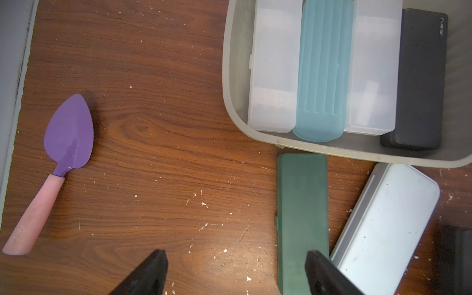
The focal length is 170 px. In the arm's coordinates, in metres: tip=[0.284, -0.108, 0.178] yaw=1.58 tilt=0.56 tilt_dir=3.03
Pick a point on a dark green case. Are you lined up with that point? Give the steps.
Dark green case: at (301, 216)
Where the gripper would land: (227, 199)
Error right in the image ≈ 0.106 m
Error up in the image ≈ -0.021 m
Image right, in the arm's axes = (cos(yaw), sin(yaw)) = (cos(1.58), sin(1.58)) = (-0.009, 1.000)
Image up, in the arm's axes = (-sin(yaw), cos(yaw)) = (-1.000, -0.009)
Move = error right · image right + error up · image up = 0.106 · (-0.009, 1.000) + (-0.021) · (-1.000, -0.009) = (0.020, 0.106) m
New position = tip + move = (0.284, -0.108) + (0.020, 0.106) = (0.304, -0.002) m
Length of the move = √(0.020² + 0.106²) = 0.108 m
Lined up (within 0.02 m)? 0.108 ≥ 0.02, so no
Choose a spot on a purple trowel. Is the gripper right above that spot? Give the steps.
Purple trowel: at (69, 132)
Where the gripper would land: (227, 199)
Error right in the image ≈ -0.238 m
Error up in the image ≈ 0.095 m
Image right, in the arm's axes = (cos(yaw), sin(yaw)) = (cos(1.58), sin(1.58)) = (-0.009, 1.000)
Image up, in the arm's axes = (-sin(yaw), cos(yaw)) = (-1.000, -0.009)
Move = error right · image right + error up · image up = -0.238 · (-0.009, 1.000) + 0.095 · (-1.000, -0.009) = (-0.093, -0.239) m
New position = tip + move = (0.284, -0.108) + (-0.093, -0.239) = (0.191, -0.347) m
Length of the move = √((-0.093)² + (-0.239)²) = 0.256 m
Lined up (within 0.02 m)? 0.256 ≥ 0.02, so no
